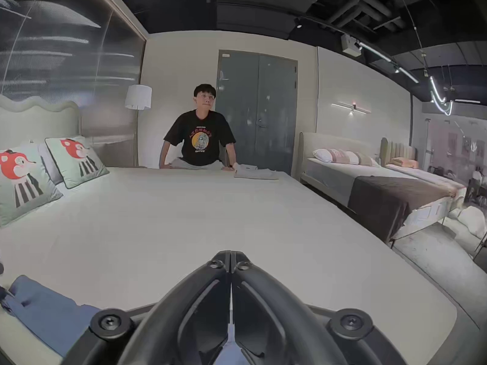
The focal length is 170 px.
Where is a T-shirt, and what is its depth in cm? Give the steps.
Pixel: (201, 137)
Opposite edges: (182, 154), (221, 114)
Apparent span = √((221 - 182)² + (154 - 114)²) = 56 px
True span ≈ 52.0 cm
Depth = focal length × true span / apparent span = 170 × 52.0 / 56 = 157.9 cm
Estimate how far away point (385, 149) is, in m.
3.033
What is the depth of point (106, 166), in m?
1.814
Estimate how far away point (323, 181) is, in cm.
222.0
